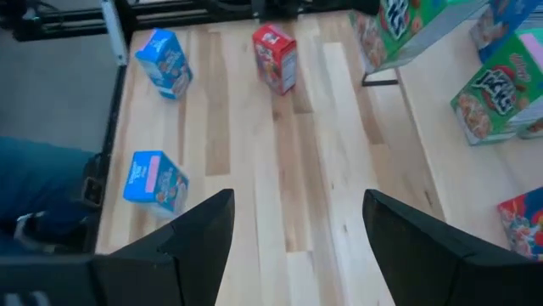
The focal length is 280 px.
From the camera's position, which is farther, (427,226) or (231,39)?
(231,39)

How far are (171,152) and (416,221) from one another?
0.52 m

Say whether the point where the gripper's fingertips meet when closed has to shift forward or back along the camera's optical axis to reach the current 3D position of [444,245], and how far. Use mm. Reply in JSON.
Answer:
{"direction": "back", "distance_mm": 46}

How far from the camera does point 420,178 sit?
0.50 metres

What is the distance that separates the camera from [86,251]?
461 millimetres

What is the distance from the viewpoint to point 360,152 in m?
0.52

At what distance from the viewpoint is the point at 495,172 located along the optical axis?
1.114 ft

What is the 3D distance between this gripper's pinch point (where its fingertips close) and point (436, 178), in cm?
30.0

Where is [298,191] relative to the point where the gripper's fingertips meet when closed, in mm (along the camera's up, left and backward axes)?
(-47, -31, -386)

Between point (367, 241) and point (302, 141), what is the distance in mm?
214

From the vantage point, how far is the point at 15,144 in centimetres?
70.7

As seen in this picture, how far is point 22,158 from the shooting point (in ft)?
2.26

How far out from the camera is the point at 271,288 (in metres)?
0.43

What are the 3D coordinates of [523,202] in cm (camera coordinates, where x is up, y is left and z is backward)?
(-4.9, -25.6, -28.1)

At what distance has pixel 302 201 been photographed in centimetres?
48.7

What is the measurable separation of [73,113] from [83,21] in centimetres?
112.4

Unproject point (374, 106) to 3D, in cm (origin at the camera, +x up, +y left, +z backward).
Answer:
(10.0, -20.4, -56.4)

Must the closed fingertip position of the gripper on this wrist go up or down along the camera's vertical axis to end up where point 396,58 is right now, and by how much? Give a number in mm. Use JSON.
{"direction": "up", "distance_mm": 108}

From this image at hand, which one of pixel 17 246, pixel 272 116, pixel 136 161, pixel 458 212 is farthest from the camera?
pixel 17 246

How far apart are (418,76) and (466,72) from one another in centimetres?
7.2

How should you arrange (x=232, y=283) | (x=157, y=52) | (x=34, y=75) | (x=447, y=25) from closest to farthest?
(x=447, y=25), (x=232, y=283), (x=157, y=52), (x=34, y=75)

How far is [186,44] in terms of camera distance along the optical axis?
658 mm

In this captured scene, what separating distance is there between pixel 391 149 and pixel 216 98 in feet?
1.22

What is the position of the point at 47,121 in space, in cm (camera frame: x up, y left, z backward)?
(19.5, 130.9, -156.0)

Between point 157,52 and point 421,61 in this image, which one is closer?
point 421,61

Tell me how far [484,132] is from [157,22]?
2.348 feet
